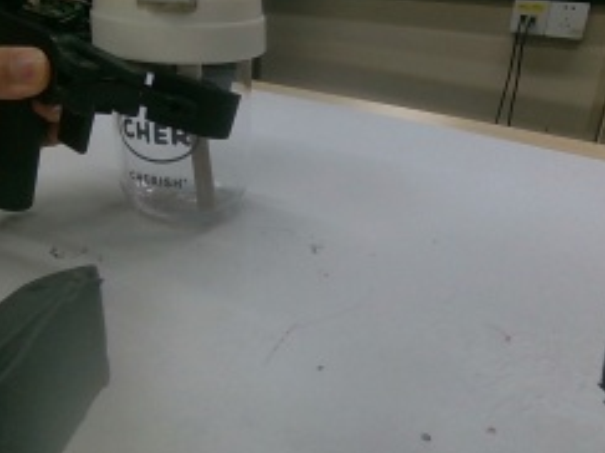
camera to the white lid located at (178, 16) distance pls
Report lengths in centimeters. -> 23.3
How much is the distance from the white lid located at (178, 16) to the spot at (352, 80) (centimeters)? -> 150.2
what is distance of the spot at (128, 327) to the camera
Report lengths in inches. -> 8.6
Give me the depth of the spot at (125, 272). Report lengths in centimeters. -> 25.4
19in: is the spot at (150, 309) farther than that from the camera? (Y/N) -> N
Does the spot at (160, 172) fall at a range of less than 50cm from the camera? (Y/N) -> Y
